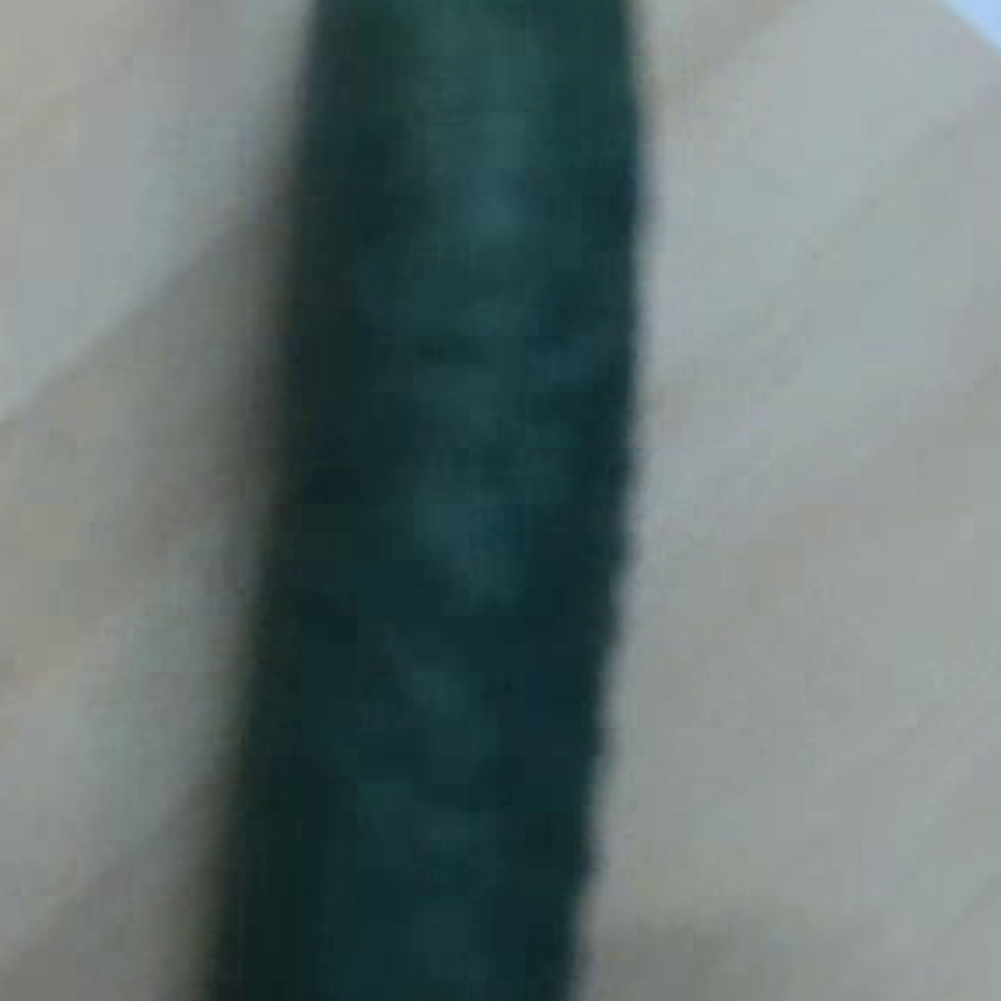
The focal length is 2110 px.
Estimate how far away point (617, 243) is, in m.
0.23
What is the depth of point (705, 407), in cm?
24.6
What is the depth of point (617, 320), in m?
0.23
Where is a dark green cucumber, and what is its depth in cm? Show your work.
Location: (411, 859)
Edges: (256, 636), (603, 673)
Apparent size = √((603 - 256)² + (673 - 636)²) = 349 px
True size ≈ 3.8 cm
Distance from the camera = focal length × true size / apparent size = 2110 × 3.8 / 349 = 23.0 cm
